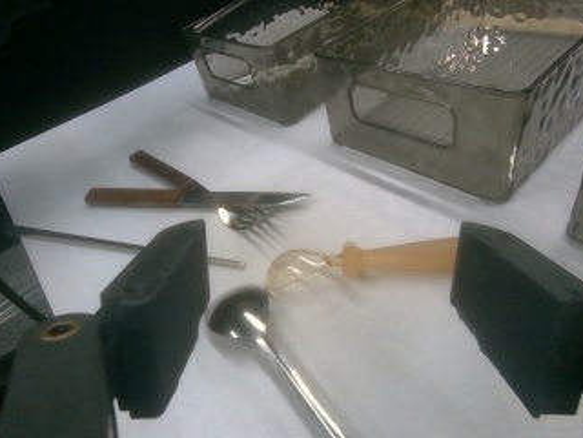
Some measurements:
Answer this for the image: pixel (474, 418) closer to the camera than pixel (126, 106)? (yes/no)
yes
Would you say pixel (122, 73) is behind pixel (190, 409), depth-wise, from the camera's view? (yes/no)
yes
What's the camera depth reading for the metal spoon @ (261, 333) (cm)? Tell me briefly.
21.0cm or so.
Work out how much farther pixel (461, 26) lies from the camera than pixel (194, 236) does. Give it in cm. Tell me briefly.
Looks like 31.6cm.
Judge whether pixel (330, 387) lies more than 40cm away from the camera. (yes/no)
no
